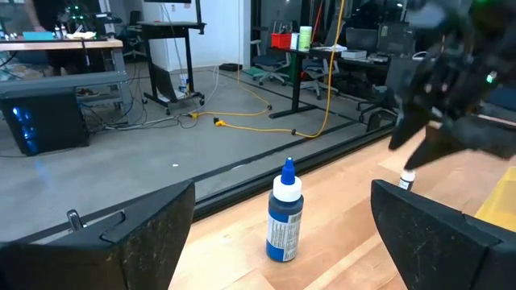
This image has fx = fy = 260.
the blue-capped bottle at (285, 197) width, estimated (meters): 0.032
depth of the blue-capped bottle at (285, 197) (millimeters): 244
